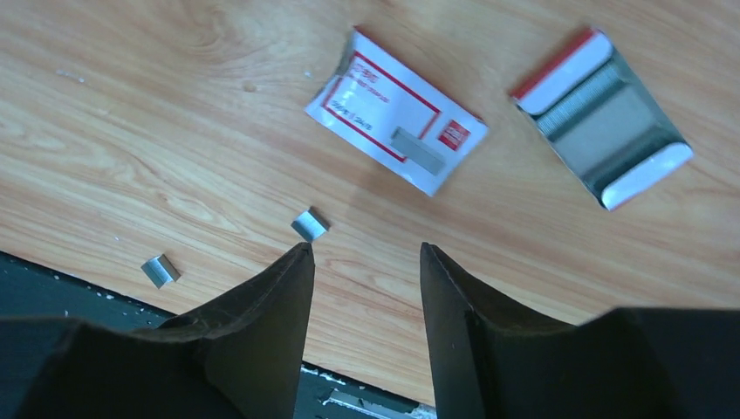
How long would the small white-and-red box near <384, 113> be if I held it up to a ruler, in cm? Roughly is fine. around 6cm
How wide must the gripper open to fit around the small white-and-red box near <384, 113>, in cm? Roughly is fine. around 4cm
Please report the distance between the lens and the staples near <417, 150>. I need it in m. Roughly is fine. around 0.16m
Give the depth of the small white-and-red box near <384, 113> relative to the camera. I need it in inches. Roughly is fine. around 6in
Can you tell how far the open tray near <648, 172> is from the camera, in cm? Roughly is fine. around 16cm
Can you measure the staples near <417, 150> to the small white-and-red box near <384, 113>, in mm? around 21mm
